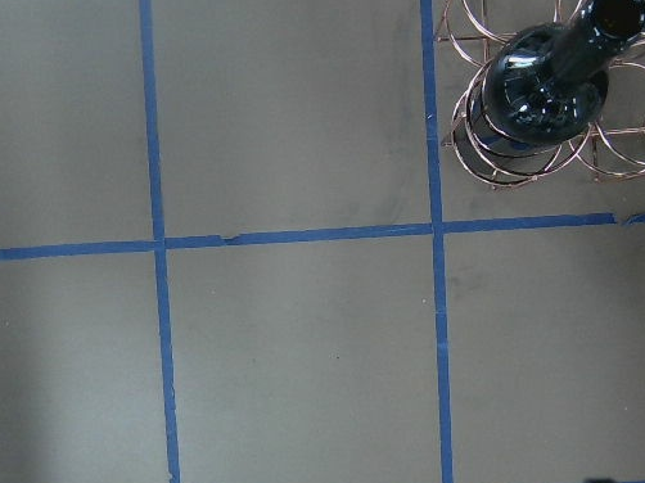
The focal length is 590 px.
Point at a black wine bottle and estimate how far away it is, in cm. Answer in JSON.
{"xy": [542, 93], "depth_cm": 33.7}
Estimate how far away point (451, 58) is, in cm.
51.1
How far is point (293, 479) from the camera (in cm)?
53.5
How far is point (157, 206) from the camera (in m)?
0.523
